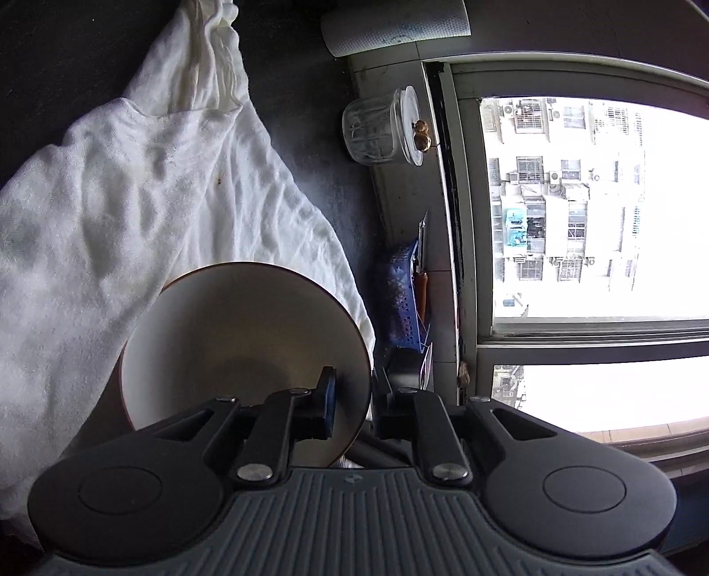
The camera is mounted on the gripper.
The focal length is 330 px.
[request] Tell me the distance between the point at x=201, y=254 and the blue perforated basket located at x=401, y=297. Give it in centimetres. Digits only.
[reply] 32.2
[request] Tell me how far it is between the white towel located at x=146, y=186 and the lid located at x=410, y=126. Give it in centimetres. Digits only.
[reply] 31.3
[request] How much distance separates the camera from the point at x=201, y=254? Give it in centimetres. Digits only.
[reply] 17.6
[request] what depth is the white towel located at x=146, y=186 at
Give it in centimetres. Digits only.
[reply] 12.9
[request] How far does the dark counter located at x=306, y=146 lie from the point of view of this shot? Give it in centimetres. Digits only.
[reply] 29.0
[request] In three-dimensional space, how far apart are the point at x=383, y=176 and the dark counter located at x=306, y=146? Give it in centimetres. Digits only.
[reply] 20.1
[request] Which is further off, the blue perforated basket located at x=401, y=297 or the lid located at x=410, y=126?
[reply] blue perforated basket
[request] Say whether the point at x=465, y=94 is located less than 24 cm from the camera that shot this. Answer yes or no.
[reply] No.
